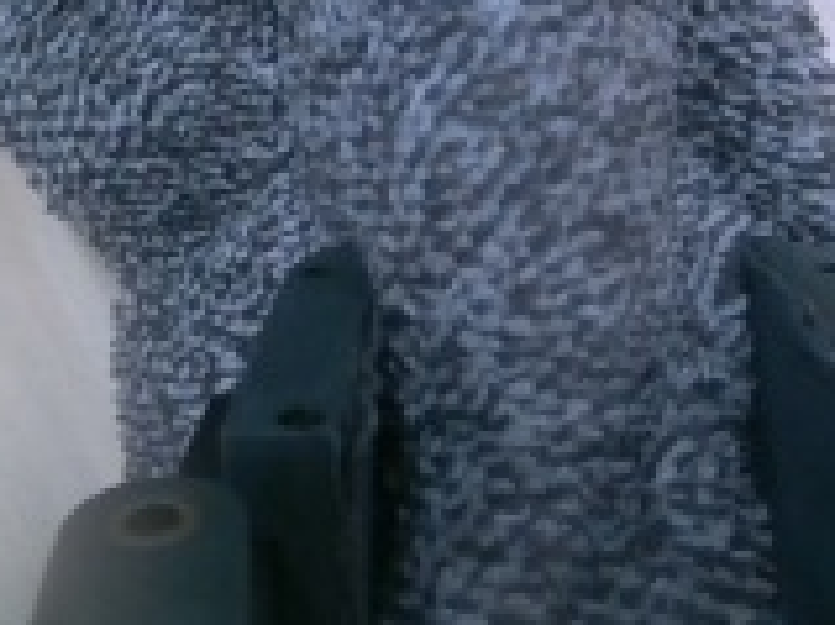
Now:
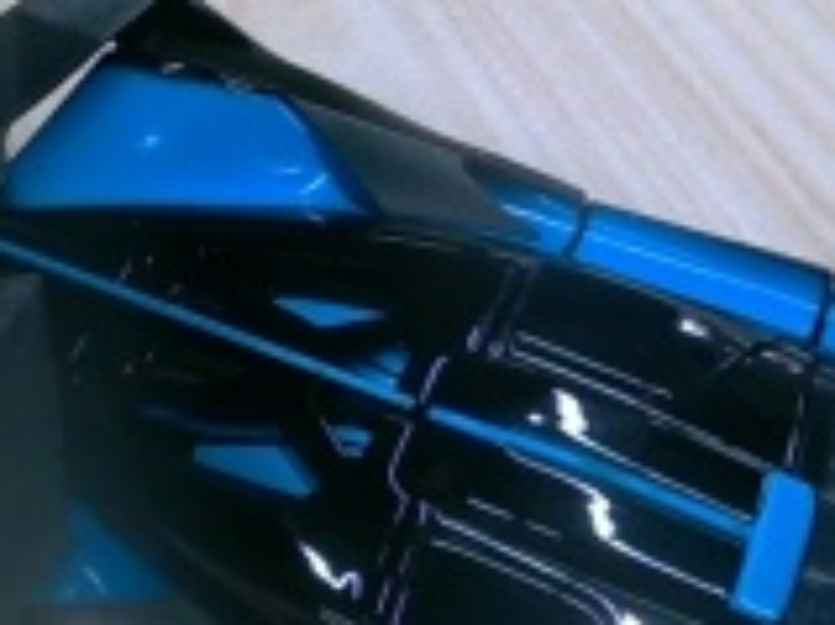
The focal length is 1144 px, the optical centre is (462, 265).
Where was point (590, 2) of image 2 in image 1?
out of view
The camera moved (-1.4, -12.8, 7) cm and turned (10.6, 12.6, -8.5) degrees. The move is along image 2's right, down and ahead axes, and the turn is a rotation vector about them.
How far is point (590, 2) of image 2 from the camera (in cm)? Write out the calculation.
Same point in image 1: out of view, so can't triangulate
Depth by eye ≈ 15.4 cm
